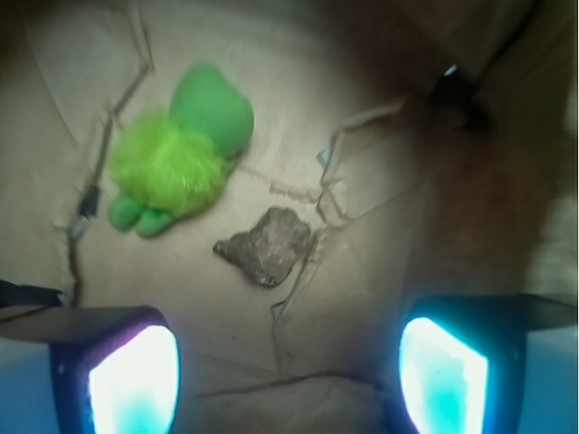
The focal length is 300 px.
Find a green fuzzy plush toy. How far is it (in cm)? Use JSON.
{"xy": [172, 163], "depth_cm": 11.2}
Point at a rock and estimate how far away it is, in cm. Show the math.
Pixel: (268, 250)
Edge pixels: (243, 269), (292, 211)
Size in pixels = √((292 - 243)² + (269 - 211)²) = 76 px
Real size ≈ 3.6 cm
Distance = focal length × real size / size in pixels = 300 × 3.6 / 76 = 14.2 cm
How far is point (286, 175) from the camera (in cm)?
14.7
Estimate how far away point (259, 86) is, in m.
0.146
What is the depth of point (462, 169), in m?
0.138
